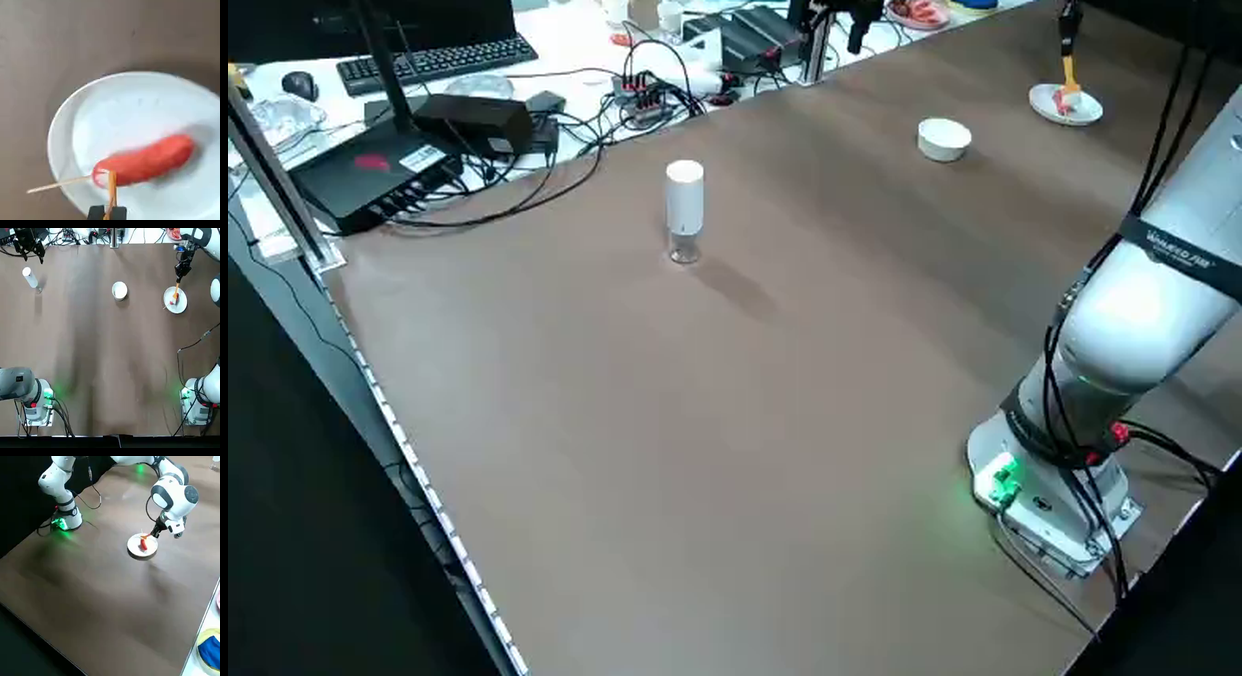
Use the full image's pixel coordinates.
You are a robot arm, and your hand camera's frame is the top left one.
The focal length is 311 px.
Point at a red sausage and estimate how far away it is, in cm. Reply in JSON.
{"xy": [146, 157], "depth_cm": 26.0}
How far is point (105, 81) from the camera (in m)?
0.24
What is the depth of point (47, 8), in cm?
24.0
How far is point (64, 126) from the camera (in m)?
0.28
